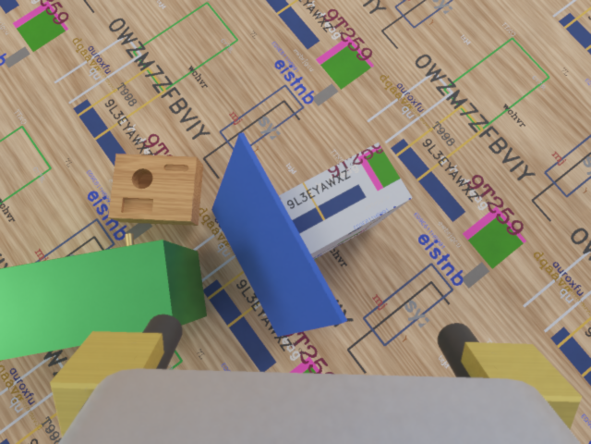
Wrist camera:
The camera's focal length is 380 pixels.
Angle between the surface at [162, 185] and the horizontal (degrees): 0 degrees
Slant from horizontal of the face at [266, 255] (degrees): 68 degrees
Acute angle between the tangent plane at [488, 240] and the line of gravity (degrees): 90 degrees
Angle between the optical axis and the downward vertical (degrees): 9 degrees
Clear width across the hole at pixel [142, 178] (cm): 2 centimeters
